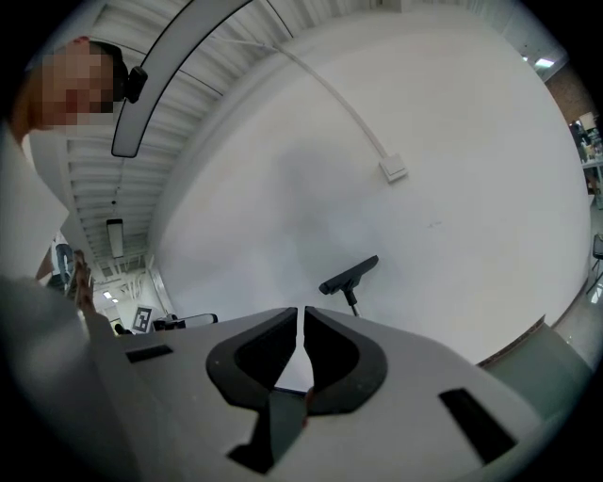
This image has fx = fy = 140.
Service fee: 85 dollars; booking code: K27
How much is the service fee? 85 dollars
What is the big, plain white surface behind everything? A wall
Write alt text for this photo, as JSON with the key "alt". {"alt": "Fisheye view past black gripper jaws toward a white wall, with a person at the left edge"}
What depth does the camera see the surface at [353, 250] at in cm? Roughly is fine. 60 cm
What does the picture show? A wide fisheye view from a gripper with black jaws shows a white wall, a dark object on a thin stand, a ceiling with lights, and a person on the left.
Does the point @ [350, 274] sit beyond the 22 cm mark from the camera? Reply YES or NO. YES
